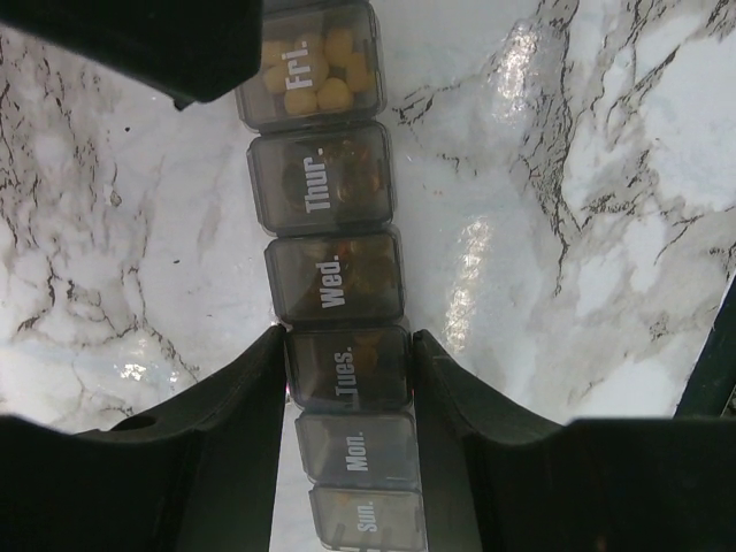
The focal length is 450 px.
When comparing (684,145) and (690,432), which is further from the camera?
(684,145)

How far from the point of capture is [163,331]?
0.160 metres

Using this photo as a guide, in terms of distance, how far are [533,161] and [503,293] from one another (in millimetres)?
45

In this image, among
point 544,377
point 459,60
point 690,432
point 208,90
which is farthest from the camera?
point 544,377

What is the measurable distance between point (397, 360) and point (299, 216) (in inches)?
1.97

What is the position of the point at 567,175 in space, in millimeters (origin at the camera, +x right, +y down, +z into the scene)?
(64, -35, 147)

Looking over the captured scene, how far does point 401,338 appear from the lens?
13.0 cm

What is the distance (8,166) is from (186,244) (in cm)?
6.1

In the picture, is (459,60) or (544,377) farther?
(544,377)

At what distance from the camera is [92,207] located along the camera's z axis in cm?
14.8

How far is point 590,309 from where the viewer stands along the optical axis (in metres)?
0.160

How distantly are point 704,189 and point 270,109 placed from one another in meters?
0.142

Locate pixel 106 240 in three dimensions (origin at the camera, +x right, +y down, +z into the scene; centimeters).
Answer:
(-8.9, -1.4, 15.1)

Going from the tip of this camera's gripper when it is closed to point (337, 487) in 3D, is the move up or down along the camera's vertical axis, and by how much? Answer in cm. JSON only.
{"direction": "down", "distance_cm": 4.9}

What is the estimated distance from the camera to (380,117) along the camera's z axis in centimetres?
14.1

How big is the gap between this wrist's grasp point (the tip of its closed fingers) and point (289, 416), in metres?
0.045

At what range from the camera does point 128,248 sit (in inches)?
5.98

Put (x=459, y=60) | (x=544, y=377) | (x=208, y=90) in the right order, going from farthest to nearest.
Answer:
(x=544, y=377) → (x=459, y=60) → (x=208, y=90)

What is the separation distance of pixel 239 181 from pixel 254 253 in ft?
0.080

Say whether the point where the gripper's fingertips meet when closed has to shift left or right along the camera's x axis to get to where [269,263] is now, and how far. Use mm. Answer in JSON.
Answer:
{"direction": "left", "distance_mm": 24}

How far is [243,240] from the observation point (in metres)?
0.151

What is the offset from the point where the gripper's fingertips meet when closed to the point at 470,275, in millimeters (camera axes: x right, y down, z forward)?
(41, -21, 7)

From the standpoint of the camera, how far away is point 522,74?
138 mm

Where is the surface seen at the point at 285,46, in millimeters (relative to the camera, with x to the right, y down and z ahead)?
(-22, -61, 116)

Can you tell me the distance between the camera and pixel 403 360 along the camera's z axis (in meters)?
0.132

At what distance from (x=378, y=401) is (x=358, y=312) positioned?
1.12 inches

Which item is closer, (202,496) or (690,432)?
(690,432)
